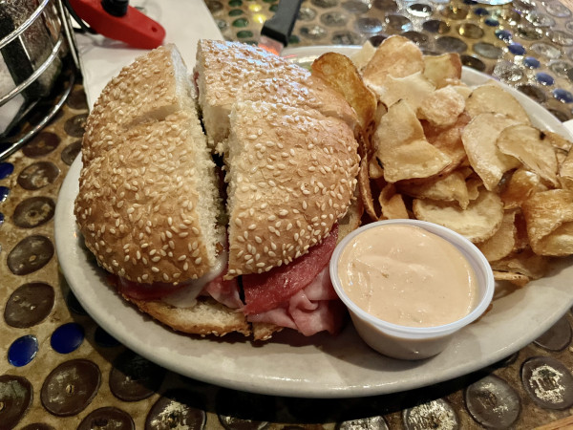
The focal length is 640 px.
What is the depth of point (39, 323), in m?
0.30
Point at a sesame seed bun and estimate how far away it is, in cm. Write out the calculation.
Pixel: (180, 182)
Opposite edges: (92, 250), (341, 96)
Span in the image = √((341 - 92)² + (250 - 96)²) = 293 px
Real span ≈ 12.7 cm
Distance = focal length · real span / span in the image = 640 · 12.7 / 293 = 27.7 cm
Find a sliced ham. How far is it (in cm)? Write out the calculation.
Pixel: (308, 309)
Opposite edges: (249, 321), (339, 300)
Span in the image = √((339 - 249)² + (321 - 300)²) = 92 px
Real span ≈ 4.0 cm
Distance = focal length · real span / span in the image = 640 · 4.0 / 92 = 27.8 cm
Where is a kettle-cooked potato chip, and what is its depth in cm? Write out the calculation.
Pixel: (465, 219)
Opposite edges: (413, 211), (502, 218)
Span in the image = √((502 - 413)² + (218 - 211)²) = 89 px
Real span ≈ 4.3 cm
Distance = focal length · real span / span in the image = 640 · 4.3 / 89 = 30.9 cm
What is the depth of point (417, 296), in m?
0.26
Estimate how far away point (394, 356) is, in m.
0.27
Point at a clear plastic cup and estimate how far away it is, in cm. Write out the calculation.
Pixel: (415, 334)
Opposite edges: (356, 331), (488, 264)
Span in the image = √((488 - 356)² + (331 - 264)²) = 148 px
Real span ≈ 6.0 cm
Distance = focal length · real span / span in the image = 640 · 6.0 / 148 = 25.9 cm
